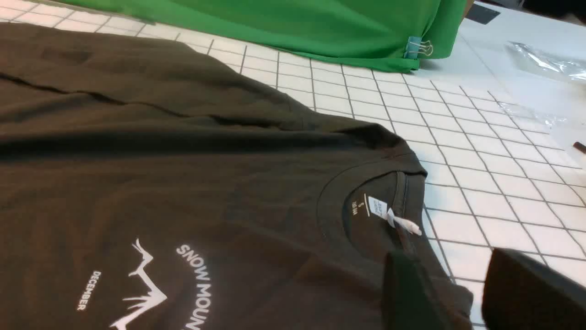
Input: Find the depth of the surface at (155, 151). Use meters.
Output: About 0.36 m from the camera.
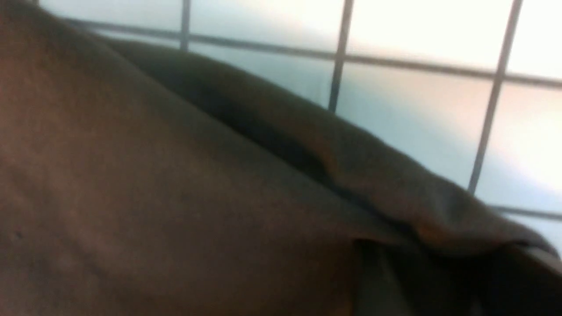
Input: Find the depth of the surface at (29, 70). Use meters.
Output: About 0.12 m from the camera.
